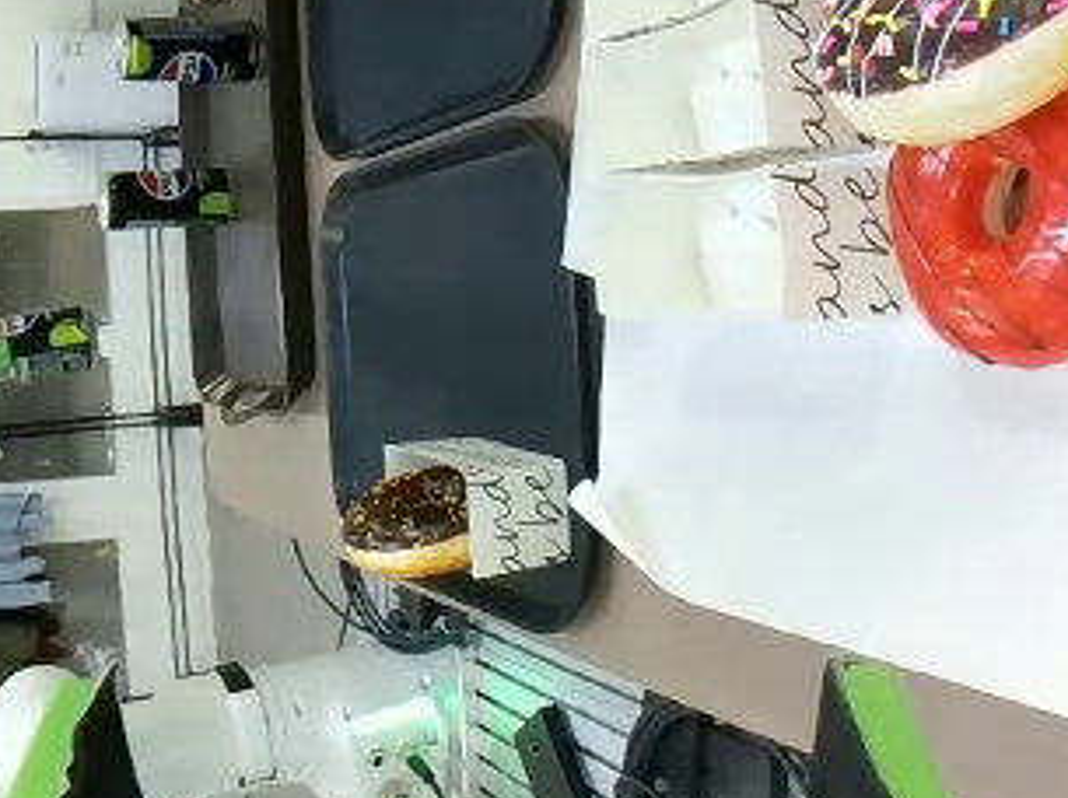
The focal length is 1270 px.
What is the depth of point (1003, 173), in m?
0.33
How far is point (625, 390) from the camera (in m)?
0.53
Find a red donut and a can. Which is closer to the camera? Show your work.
Red donut: pixel (1034, 225), depth ≈ 31.8 cm
Can: pixel (152, 194), depth ≈ 108.0 cm
Compare the depths: 31.8 < 108.0
Closer: red donut
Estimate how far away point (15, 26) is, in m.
4.61
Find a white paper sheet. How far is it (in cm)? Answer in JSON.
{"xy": [1062, 540], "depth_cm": 33.9}
